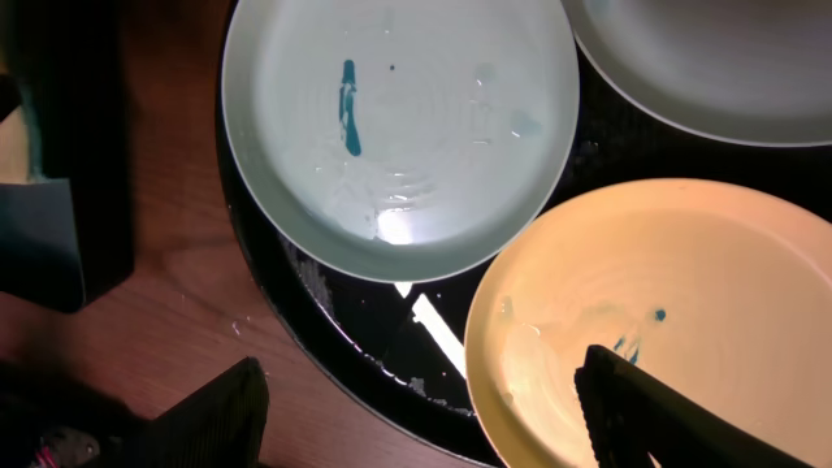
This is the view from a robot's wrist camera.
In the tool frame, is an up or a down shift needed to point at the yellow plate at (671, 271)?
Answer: down
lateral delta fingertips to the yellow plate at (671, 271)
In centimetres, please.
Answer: right 12.6 cm
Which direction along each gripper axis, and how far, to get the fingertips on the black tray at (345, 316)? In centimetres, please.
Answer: left 4.4 cm, down 9.2 cm, forward 15.4 cm
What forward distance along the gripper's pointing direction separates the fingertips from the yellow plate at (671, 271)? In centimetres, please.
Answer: 10.7 cm
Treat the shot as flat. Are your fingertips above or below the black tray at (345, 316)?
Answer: below
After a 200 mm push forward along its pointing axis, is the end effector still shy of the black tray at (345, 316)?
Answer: no
